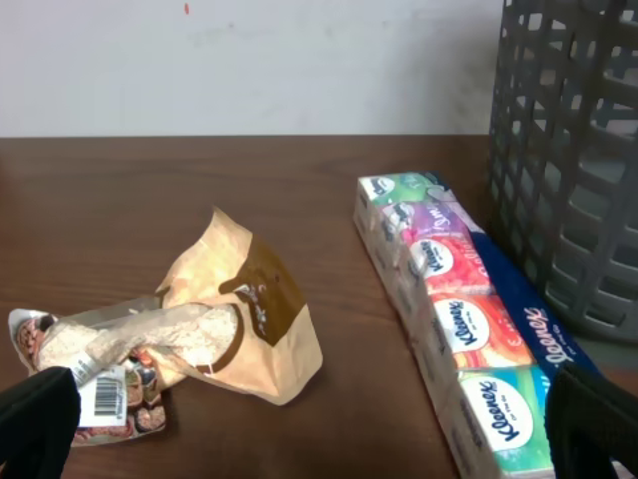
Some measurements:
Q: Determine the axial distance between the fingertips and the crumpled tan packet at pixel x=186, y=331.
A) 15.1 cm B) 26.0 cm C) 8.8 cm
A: A
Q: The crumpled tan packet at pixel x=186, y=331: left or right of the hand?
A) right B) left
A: B
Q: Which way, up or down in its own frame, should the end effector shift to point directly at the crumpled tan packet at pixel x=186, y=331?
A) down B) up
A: A
